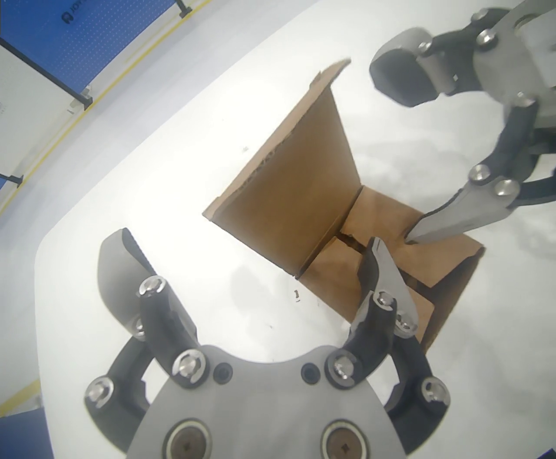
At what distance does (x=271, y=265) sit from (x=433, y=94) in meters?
0.203

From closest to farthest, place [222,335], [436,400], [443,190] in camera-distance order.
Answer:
[436,400]
[443,190]
[222,335]

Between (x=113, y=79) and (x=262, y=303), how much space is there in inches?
125.88

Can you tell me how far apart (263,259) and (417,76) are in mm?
204

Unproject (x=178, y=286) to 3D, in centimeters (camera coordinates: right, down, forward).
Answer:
(-12.1, 7.5, 27.0)

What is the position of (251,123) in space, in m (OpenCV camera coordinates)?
(-0.027, -0.158, 0.306)

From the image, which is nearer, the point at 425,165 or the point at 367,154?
the point at 425,165

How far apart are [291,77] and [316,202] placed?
11.15 inches

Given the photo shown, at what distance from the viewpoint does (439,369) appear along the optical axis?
0.514 feet

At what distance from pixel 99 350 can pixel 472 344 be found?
44.4 centimetres

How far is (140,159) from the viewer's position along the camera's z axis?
378 mm

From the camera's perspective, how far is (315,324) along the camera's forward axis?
7.89 inches

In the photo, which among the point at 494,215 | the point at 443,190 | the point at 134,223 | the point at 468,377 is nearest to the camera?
the point at 494,215

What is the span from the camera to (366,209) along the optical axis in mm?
142

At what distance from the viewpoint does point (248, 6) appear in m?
1.648

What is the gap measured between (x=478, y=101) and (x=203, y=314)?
15.27 inches

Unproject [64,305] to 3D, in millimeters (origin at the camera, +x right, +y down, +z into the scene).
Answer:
(-368, 135, 347)

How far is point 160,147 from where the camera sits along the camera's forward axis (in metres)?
0.367

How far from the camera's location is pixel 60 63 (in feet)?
6.078

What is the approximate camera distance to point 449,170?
196 mm

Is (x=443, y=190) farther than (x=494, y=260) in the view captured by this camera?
Yes

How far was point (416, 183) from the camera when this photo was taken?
20.4 cm
